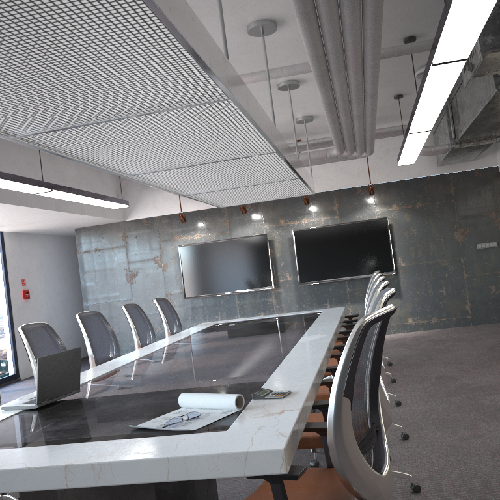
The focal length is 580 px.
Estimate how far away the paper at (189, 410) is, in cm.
255.3
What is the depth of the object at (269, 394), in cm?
277.0
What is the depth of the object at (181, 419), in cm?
246.3
